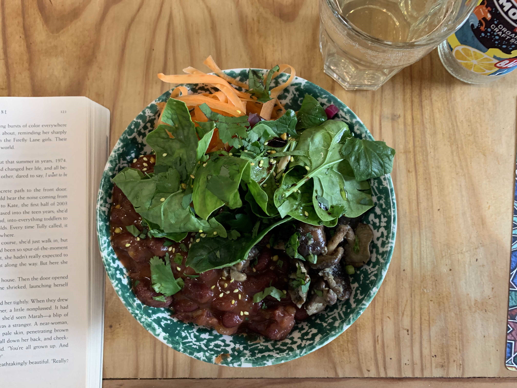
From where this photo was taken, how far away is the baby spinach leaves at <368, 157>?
29.6 cm
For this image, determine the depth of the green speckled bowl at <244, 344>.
31.7 cm
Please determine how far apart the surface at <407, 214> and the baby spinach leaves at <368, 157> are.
8.3 cm
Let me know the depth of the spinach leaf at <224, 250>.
29.7 cm
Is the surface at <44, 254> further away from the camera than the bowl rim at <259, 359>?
yes
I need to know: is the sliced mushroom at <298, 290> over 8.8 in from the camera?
yes
